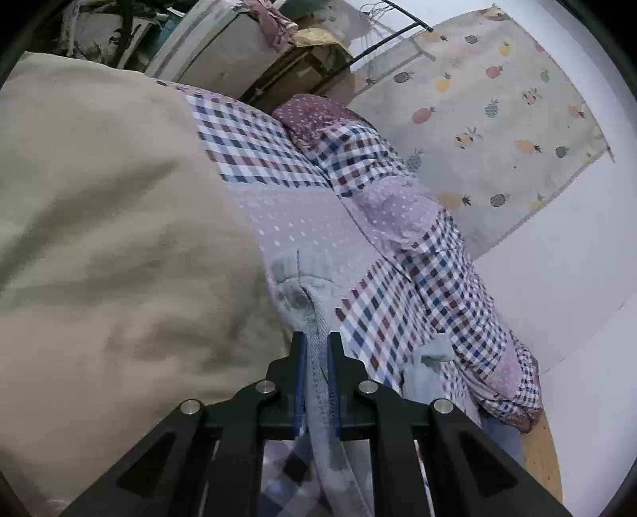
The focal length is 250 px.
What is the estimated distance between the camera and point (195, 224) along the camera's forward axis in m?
0.149

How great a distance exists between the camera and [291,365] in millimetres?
87

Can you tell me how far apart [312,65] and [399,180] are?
0.718 m

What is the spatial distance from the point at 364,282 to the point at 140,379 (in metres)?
0.460

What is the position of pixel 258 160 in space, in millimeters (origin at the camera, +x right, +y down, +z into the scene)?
(-103, -221, 425)

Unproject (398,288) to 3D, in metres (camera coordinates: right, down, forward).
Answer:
(0.246, 0.036, 0.675)

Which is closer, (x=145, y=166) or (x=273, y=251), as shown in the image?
(x=145, y=166)

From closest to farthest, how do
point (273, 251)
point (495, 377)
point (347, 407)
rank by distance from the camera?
point (347, 407)
point (273, 251)
point (495, 377)

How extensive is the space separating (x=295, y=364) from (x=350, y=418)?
3.1 centimetres

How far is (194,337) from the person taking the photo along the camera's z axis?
13.2cm

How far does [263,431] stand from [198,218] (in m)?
0.139

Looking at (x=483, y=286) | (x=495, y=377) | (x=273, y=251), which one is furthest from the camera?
(x=483, y=286)

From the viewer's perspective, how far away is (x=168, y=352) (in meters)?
0.113

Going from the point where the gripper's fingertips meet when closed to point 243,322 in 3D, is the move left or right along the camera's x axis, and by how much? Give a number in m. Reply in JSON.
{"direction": "left", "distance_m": 0.049}

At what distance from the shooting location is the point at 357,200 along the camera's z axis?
71.4cm

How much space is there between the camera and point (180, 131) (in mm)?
162

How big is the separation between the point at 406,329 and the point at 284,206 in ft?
1.327

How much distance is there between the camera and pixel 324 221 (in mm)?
515

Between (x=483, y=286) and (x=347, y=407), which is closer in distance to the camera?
(x=347, y=407)

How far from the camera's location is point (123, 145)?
0.108m

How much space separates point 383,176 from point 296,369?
775 mm

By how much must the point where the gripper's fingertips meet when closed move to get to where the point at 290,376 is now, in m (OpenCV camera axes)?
(-0.007, 0.001, -0.049)

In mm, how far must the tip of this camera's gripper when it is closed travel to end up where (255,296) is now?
70

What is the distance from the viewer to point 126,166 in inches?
4.33

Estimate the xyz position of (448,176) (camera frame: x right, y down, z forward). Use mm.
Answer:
(689, -505, 1040)

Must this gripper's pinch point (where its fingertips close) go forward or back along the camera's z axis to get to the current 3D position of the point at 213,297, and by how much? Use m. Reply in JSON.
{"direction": "forward", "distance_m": 0.023}

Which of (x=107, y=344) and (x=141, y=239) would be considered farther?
(x=141, y=239)
